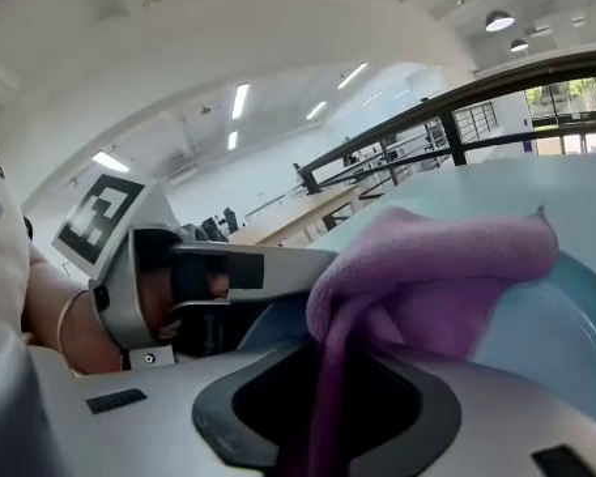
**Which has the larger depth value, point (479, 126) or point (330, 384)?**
Point (479, 126).

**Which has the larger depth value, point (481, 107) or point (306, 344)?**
Point (481, 107).

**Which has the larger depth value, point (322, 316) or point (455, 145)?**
Point (455, 145).

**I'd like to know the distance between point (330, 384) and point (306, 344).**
2.9 centimetres.

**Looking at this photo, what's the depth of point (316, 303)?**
9.6 centimetres.

